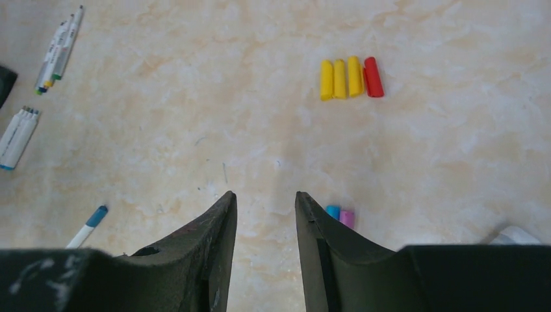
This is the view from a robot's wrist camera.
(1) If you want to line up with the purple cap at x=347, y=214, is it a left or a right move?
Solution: Right!
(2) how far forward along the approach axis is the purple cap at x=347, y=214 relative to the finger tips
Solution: Approximately 0.046 metres.
